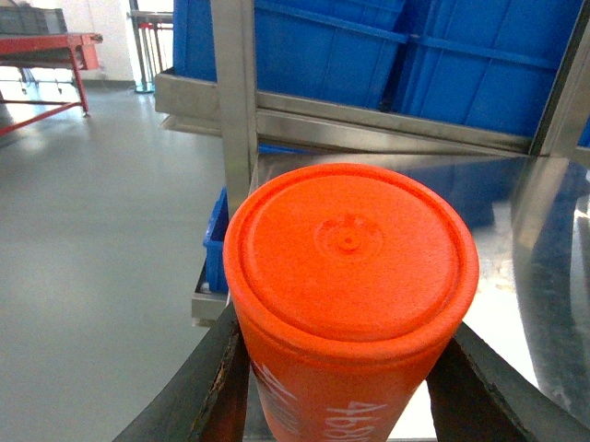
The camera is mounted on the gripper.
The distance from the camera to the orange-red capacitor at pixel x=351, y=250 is 2.7 in.
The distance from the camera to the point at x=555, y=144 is 28.9 in.
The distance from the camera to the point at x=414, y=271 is 2.6 in.
